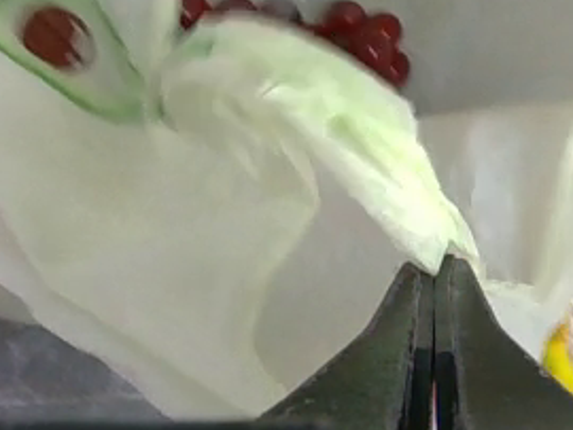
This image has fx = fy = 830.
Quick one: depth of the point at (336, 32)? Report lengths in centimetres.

around 39.3 cm

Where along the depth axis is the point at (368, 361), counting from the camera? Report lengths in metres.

around 0.099 m

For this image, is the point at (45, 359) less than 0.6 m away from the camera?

yep

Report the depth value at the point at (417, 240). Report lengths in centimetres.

around 13.3 cm

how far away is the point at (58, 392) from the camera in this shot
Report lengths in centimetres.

around 36.5 cm

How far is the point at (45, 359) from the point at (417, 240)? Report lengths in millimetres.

around 266 mm

